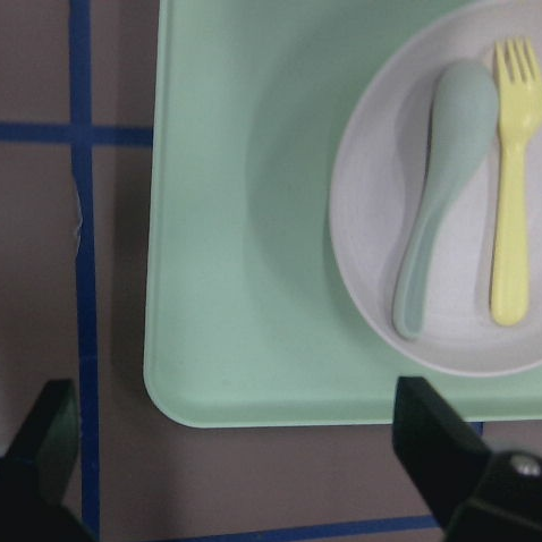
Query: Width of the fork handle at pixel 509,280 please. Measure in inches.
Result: Roughly 0.7 inches.
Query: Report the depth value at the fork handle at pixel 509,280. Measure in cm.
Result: Roughly 29.9 centimetres.
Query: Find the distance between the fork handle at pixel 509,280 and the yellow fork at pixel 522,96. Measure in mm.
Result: Roughly 100 millimetres.
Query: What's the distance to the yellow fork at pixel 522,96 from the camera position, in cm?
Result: Roughly 26.6 centimetres.
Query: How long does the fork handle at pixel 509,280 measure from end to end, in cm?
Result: Roughly 10.3 centimetres.
